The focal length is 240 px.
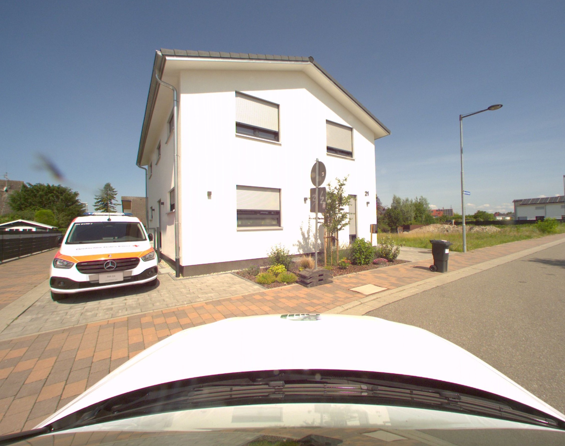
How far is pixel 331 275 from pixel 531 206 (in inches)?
3341

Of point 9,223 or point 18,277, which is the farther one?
point 9,223

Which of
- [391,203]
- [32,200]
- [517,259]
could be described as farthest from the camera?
[391,203]

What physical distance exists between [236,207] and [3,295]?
222 inches

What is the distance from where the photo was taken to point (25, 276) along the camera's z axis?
8.42m

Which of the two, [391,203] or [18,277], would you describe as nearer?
[18,277]

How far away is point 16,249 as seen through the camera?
13870 millimetres

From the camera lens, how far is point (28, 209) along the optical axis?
1206 inches

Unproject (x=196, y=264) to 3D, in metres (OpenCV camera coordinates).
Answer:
(-2.43, 1.17, 7.13)

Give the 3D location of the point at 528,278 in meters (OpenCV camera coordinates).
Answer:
(6.50, 1.44, 6.03)

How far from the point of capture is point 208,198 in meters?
7.38

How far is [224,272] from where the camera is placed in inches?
292

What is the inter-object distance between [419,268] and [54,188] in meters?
42.6

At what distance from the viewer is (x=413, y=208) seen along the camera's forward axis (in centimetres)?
6222

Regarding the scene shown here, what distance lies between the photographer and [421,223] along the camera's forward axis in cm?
6279

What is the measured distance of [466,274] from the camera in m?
6.55

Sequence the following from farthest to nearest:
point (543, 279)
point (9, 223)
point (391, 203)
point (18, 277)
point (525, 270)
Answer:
1. point (391, 203)
2. point (9, 223)
3. point (18, 277)
4. point (525, 270)
5. point (543, 279)

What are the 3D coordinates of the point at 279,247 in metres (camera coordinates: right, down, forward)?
(-0.09, 0.80, 7.93)

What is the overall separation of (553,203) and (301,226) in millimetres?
82663

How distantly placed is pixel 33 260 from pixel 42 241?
25.1ft

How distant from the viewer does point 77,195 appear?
35.2 metres

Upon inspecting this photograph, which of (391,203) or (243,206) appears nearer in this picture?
(243,206)

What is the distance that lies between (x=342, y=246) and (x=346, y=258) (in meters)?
1.12
